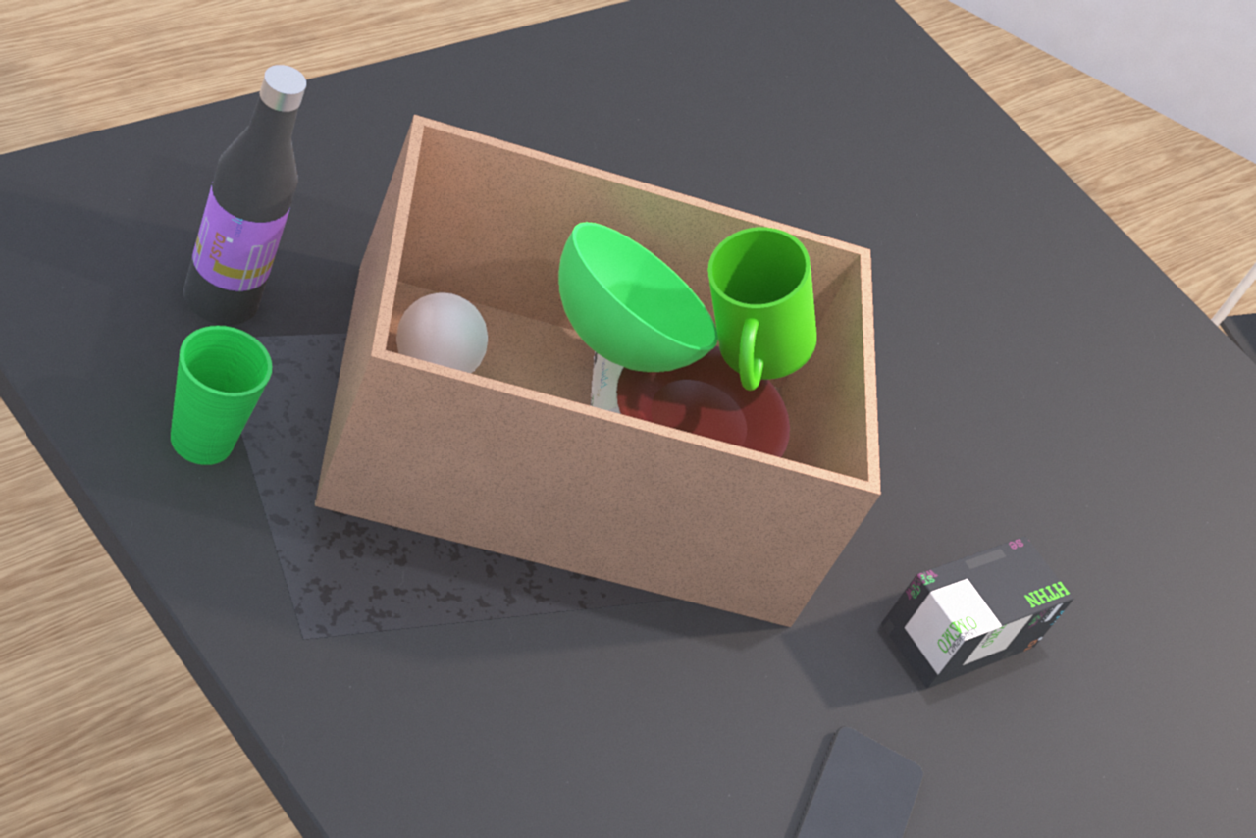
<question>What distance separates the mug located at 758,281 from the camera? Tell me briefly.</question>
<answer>I'd say 1.69 meters.</answer>
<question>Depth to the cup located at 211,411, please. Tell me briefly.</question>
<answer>It's about 1.55 meters away.</answer>
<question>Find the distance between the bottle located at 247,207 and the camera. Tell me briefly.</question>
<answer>Estimated at 1.61 meters.</answer>
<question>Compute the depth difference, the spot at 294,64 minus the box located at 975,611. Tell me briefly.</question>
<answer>1.66 meters more distance.</answer>
